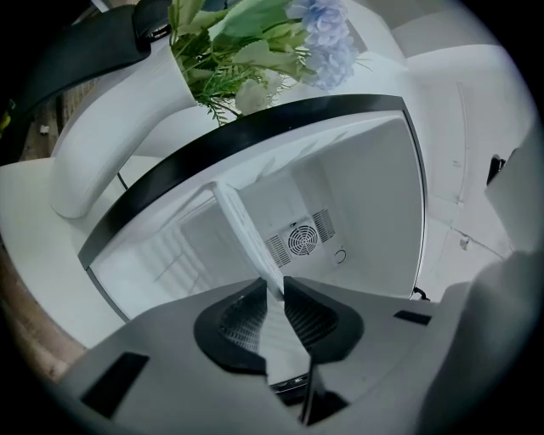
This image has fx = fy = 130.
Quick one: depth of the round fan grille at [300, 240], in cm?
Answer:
31.6 cm
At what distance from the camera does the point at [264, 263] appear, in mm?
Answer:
100 mm
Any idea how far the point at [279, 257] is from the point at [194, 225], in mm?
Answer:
214 mm
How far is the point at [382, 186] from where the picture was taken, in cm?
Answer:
17.3 cm
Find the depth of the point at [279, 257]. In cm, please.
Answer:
31.5 cm
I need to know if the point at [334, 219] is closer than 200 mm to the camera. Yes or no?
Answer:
No
